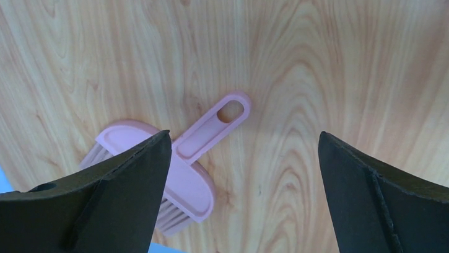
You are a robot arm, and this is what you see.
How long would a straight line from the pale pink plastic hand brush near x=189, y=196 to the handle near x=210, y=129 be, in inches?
3.2 inches
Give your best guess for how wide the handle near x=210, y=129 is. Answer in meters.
roughly 0.022 meters
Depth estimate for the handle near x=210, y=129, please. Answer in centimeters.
About 20.0 centimeters from the camera.
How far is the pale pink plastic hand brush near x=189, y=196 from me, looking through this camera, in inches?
The depth is 9.5 inches.
